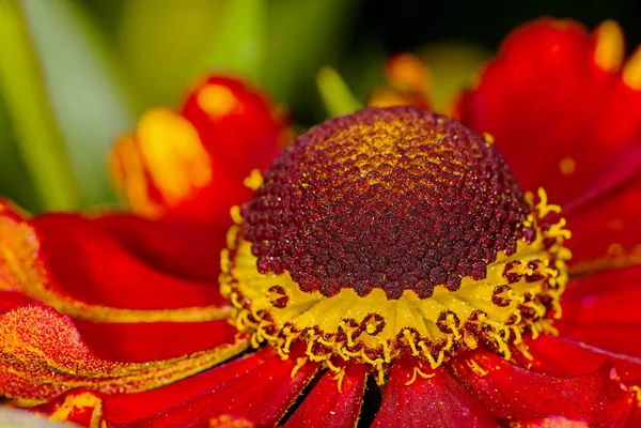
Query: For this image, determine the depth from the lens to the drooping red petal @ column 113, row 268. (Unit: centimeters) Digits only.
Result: 10.0
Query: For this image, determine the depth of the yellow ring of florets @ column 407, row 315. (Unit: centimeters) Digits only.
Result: 9.1
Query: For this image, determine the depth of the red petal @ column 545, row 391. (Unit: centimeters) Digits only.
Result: 8.8
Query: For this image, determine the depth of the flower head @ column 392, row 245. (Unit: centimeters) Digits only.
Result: 8.9
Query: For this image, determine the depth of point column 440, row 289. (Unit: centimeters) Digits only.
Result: 9.1
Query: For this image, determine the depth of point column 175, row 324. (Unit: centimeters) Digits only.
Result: 9.8
